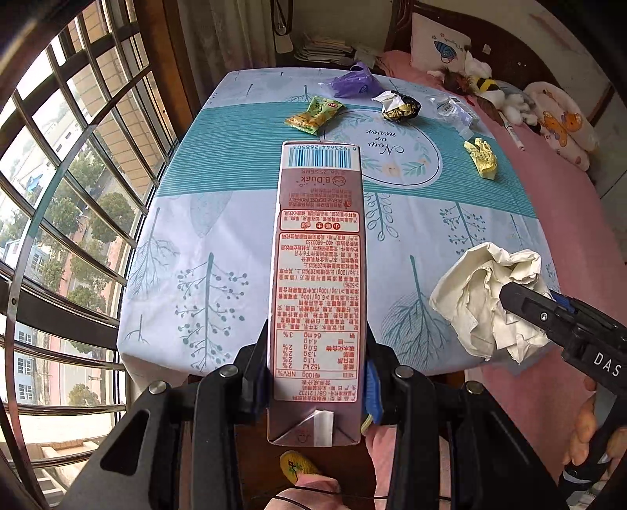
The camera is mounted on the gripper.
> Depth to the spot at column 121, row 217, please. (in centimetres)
Its depth is about 51.4 centimetres.
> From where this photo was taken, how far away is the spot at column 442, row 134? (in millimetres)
The camera is 365 millimetres from the spot at column 442, row 134.
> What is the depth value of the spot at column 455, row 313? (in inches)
Around 5.7 inches.
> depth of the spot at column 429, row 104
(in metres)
It's about 0.415 metres away.
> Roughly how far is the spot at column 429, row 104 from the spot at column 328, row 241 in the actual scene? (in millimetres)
Roughly 550 millimetres.
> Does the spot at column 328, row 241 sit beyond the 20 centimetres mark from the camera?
Nope
